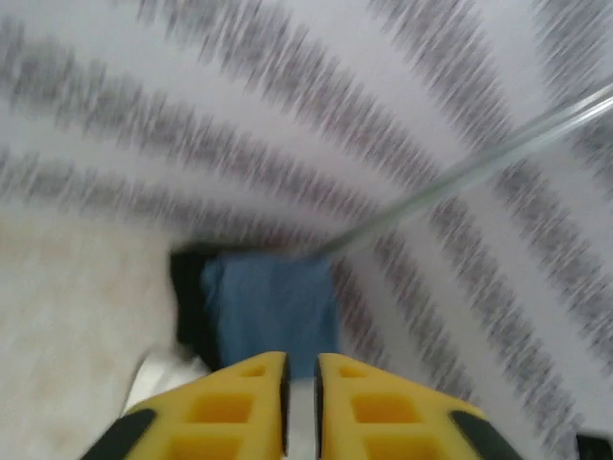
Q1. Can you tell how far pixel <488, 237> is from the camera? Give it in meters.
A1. 0.697

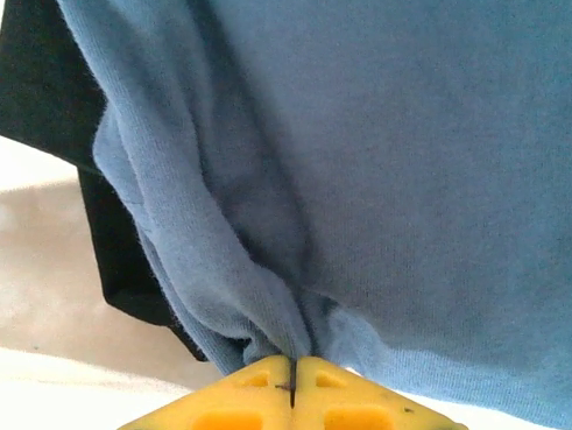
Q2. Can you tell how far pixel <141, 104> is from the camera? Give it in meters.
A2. 0.102

